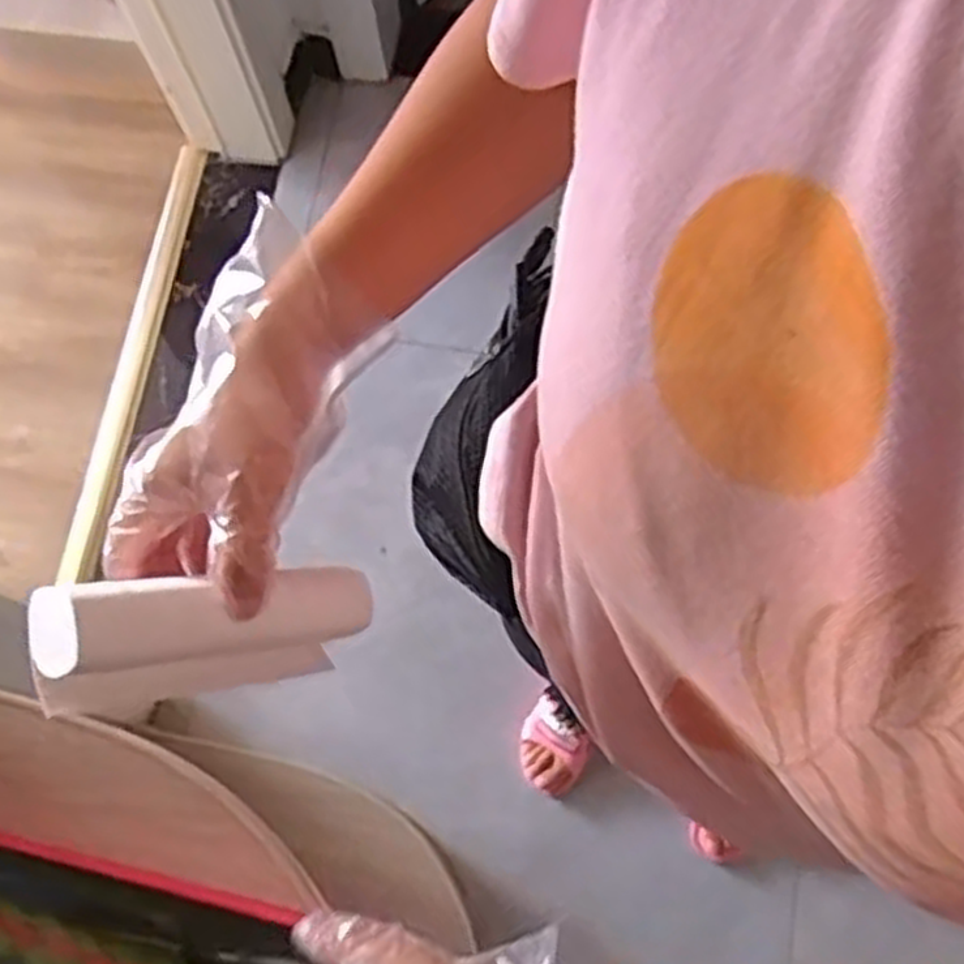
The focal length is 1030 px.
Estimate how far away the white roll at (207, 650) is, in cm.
44.5
